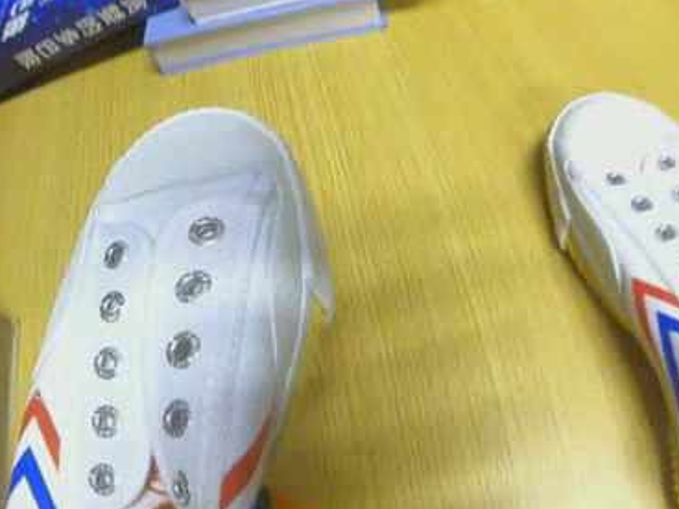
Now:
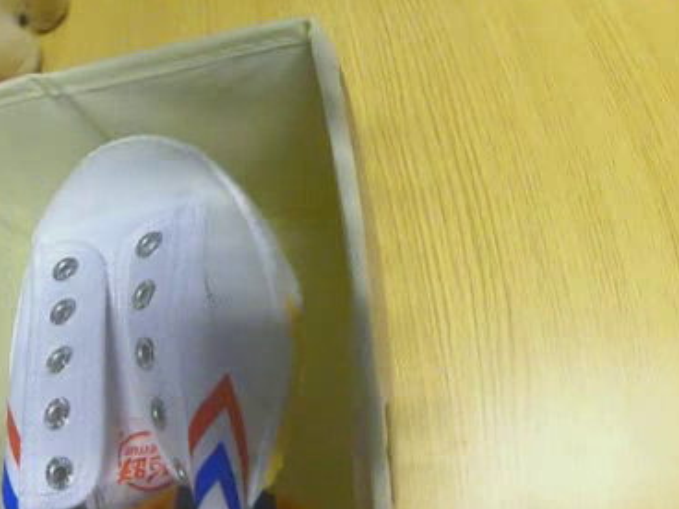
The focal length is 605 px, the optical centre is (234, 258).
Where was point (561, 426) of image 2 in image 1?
out of view
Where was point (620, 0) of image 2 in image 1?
[324, 60]
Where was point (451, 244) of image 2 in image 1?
hidden
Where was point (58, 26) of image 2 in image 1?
out of view
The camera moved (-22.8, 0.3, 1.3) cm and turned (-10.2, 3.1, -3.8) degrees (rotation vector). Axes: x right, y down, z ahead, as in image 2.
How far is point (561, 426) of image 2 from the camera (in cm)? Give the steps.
In image 1: out of view, so can't triangulate
Depth ≈ 27.0 cm
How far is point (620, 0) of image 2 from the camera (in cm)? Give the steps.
In image 1: (324, 60)
Lens distortion: too large to triangulate
Depth ≈ 33.5 cm
